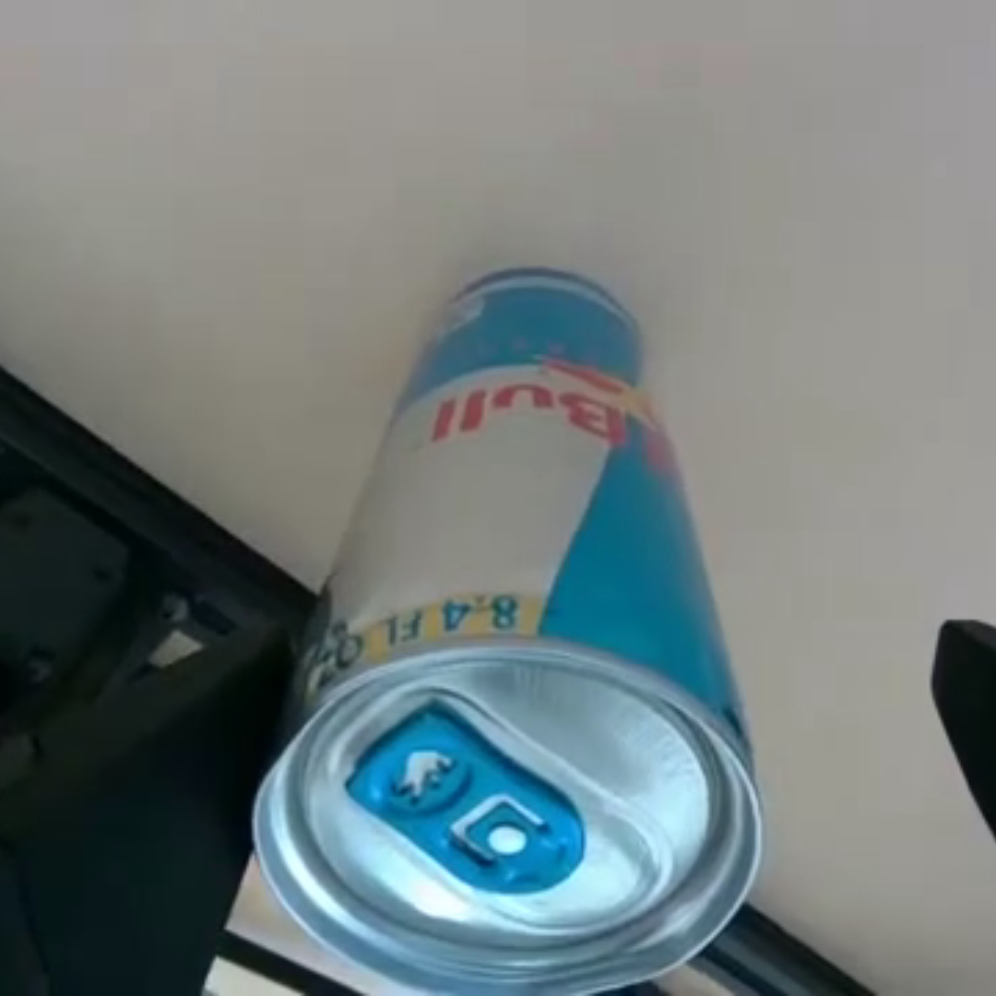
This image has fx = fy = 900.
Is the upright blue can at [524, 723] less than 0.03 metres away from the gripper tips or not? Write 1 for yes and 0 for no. 1
